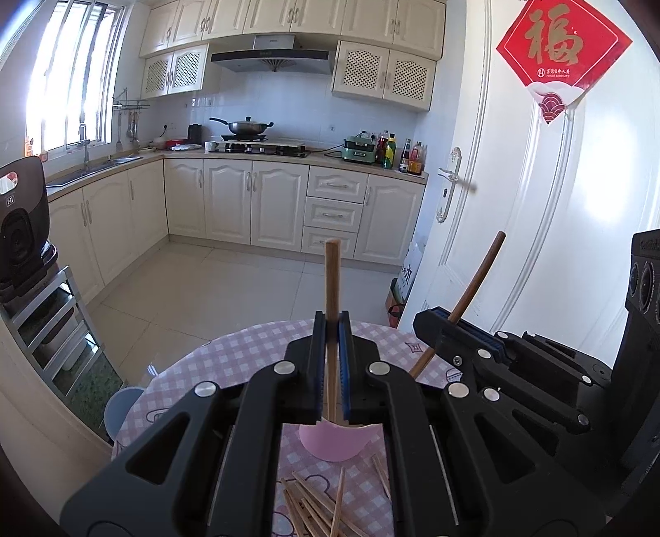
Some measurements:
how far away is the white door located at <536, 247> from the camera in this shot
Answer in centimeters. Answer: 39.2
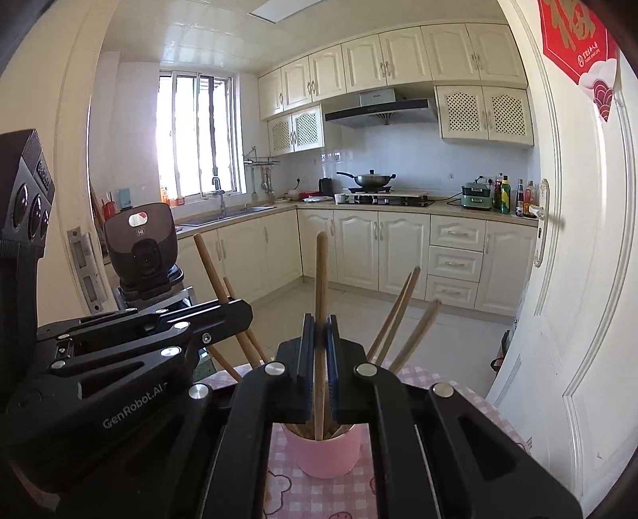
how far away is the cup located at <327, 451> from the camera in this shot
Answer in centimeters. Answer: 17.2
